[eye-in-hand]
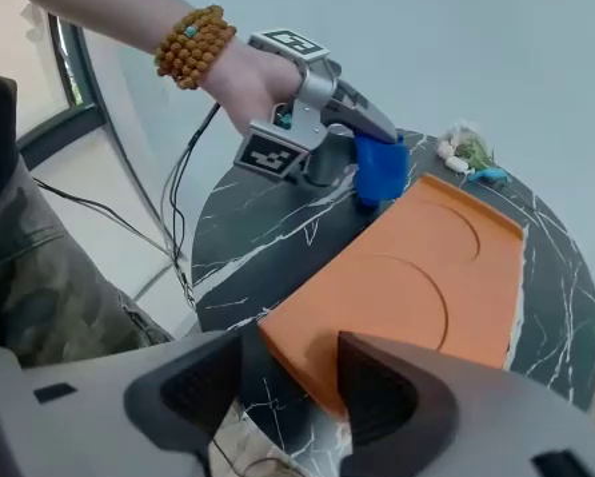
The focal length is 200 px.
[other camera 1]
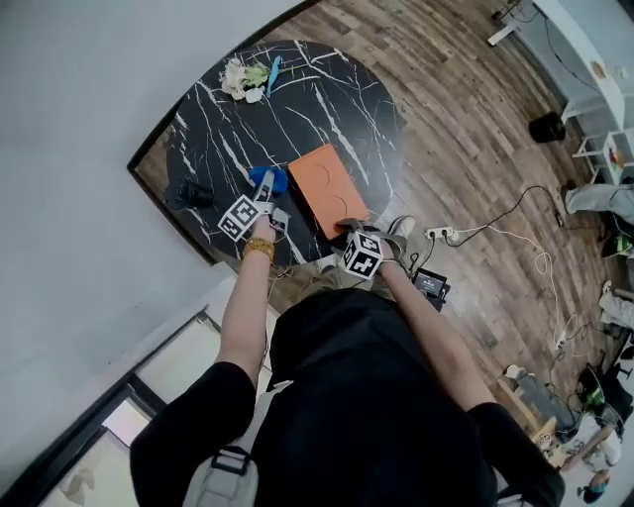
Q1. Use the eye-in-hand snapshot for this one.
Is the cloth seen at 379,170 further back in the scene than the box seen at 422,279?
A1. Yes.

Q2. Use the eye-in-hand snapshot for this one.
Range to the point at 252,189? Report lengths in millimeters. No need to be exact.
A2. 342 millimeters.

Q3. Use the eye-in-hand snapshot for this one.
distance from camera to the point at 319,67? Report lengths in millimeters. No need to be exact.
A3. 147 millimeters.

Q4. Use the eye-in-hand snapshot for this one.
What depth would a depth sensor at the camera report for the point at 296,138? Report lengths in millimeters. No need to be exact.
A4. 143 millimeters.

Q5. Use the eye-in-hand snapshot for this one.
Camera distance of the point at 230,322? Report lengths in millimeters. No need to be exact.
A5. 186 millimeters.

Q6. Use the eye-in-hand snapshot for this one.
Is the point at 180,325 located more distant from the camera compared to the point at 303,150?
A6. Yes.

